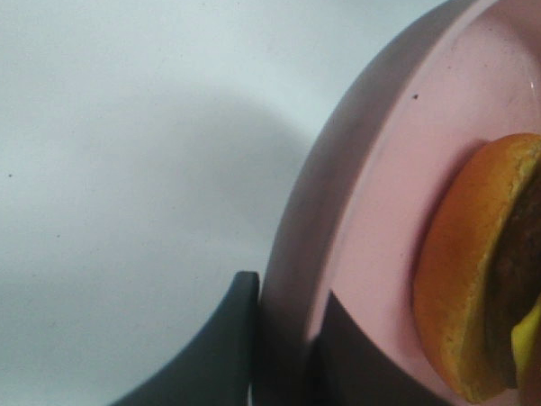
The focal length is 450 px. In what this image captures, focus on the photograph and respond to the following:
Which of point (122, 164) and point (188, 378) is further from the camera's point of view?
point (122, 164)

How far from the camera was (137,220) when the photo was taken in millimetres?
255

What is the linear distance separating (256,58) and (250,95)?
0.02 meters

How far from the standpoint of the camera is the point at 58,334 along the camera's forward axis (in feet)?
0.79

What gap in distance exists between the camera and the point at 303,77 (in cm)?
31.1

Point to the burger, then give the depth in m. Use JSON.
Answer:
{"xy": [465, 276], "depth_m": 0.142}

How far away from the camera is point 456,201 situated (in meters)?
0.15

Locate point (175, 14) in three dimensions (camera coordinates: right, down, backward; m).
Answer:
(-0.050, -0.101, -0.240)

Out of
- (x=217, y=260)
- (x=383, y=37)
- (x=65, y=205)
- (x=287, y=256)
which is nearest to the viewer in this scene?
(x=287, y=256)

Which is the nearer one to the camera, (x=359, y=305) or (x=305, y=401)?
(x=305, y=401)

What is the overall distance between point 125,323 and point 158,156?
0.327ft

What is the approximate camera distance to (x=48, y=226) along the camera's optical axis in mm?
224

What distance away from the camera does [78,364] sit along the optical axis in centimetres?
25.4

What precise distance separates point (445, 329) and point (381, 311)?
20 mm

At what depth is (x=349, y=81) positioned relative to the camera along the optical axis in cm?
34.3

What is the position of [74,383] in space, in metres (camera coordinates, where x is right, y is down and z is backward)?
(-0.108, 0.099, -0.255)

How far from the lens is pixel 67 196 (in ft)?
0.74

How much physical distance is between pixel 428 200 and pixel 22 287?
193mm
